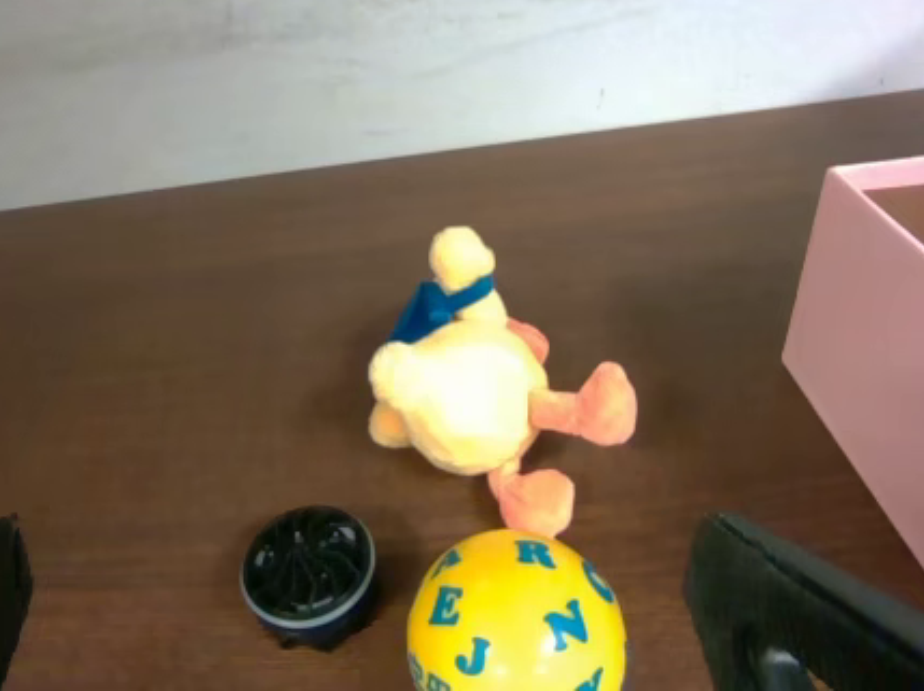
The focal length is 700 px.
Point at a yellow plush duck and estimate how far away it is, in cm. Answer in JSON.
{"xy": [468, 403], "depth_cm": 28.5}
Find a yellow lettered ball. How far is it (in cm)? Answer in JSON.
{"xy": [515, 618], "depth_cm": 20.6}
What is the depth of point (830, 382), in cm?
30.1
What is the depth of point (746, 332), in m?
0.364
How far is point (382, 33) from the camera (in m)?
0.562
